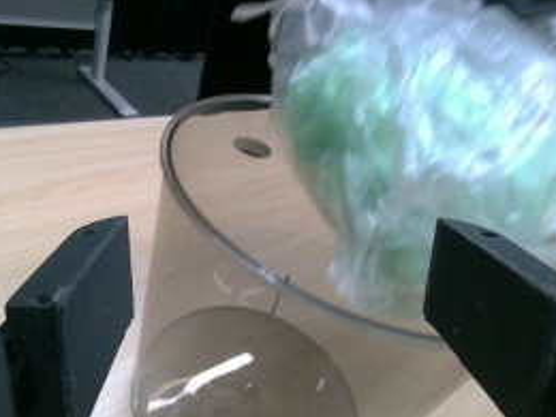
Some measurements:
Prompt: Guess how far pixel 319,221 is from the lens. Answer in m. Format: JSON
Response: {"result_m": 0.271}

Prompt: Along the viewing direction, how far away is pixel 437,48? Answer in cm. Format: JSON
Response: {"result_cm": 17.9}

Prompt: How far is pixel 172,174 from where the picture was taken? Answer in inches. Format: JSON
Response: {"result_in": 6.3}

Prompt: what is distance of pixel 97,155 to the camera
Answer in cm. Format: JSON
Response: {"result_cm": 43.9}

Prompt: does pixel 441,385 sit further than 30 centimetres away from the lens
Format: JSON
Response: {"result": false}

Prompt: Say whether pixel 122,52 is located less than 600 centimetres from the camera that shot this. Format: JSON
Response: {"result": true}

